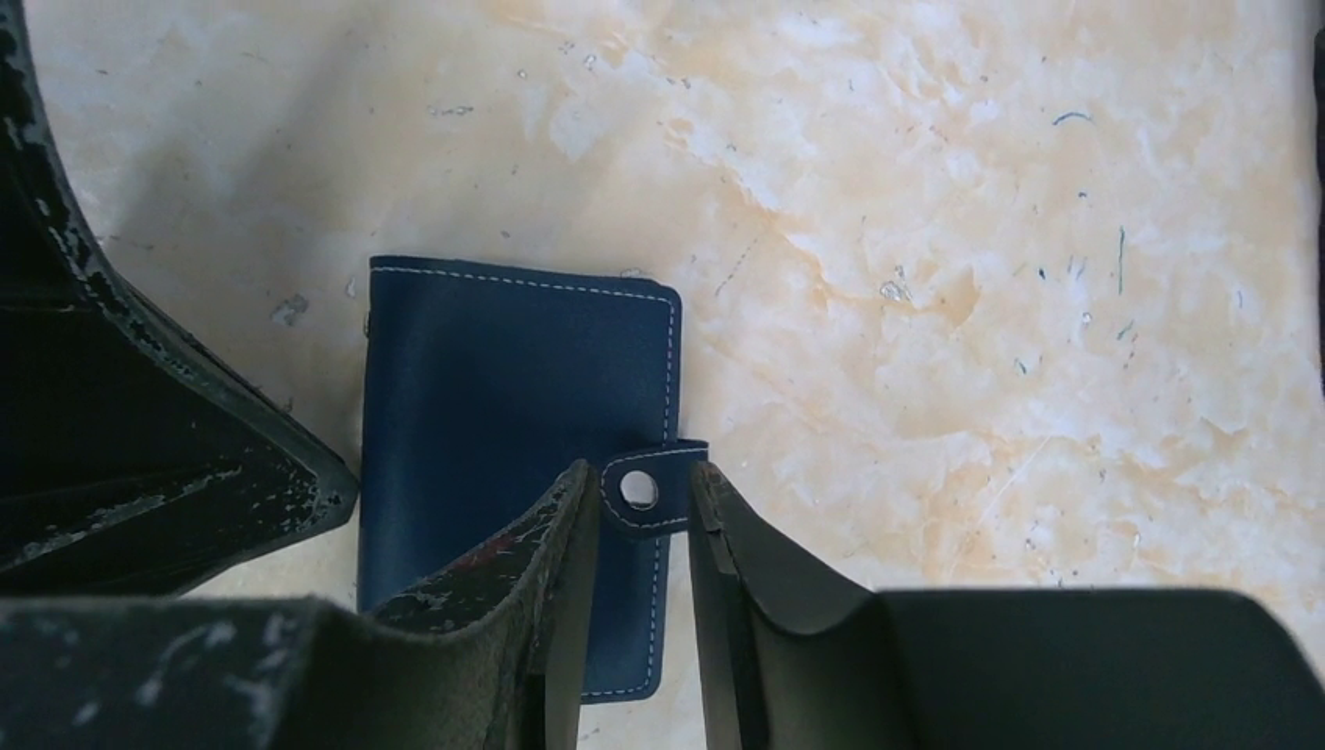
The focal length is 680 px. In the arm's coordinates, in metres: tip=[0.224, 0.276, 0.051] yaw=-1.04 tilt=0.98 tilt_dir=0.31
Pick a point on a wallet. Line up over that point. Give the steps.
Wallet: pixel (522, 378)
Spot straight below the gripper: (630, 469)
Error right in the image ≈ -0.025 m
Error up in the image ≈ 0.021 m
Image right, in the arm's axes = (cos(yaw), sin(yaw)) = (cos(-1.04), sin(-1.04)) = (0.506, -0.862)
Image up, in the arm's axes = (-sin(yaw), cos(yaw)) = (0.862, 0.506)
Move = error right × image right + error up × image up = -0.025 × (0.506, -0.862) + 0.021 × (0.862, 0.506) = (0.005, 0.032) m
New position = tip + move = (0.224, 0.276) + (0.005, 0.032) = (0.229, 0.308) m
Distance to move = √(0.005² + 0.032²) = 0.032 m
Lined up to begin with (within 0.02 m)? 0.032 ≥ 0.02, so no
